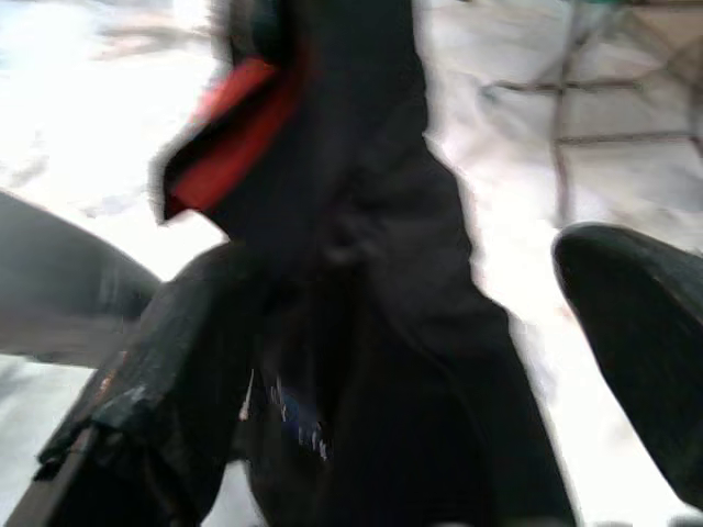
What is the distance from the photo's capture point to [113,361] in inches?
2.37

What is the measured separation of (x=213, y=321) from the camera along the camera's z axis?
0.222ft

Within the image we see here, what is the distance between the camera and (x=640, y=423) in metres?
0.08

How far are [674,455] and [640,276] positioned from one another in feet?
0.09

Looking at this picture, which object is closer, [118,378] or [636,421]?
[118,378]

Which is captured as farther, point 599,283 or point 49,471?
point 599,283

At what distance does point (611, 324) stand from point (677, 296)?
0.77 inches

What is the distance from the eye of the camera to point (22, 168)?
1029mm

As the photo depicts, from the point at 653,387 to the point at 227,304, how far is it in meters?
0.07

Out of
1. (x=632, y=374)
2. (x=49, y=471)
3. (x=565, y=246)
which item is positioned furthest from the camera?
(x=565, y=246)

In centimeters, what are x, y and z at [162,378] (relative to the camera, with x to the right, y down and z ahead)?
(-2.5, 1.6, 5.7)

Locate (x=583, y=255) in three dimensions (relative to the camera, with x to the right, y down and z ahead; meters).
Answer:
(0.048, -0.001, 0.093)

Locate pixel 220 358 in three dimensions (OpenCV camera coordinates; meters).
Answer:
(-0.021, 0.016, 0.070)

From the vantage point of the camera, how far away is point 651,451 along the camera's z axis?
75 millimetres

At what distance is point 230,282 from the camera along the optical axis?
0.08 m

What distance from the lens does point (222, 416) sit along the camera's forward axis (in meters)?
0.07

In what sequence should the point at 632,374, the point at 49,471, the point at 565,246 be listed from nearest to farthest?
the point at 49,471, the point at 632,374, the point at 565,246

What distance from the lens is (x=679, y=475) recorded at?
6.9 cm

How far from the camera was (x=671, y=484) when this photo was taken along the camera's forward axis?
0.07 m

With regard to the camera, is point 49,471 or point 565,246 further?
point 565,246
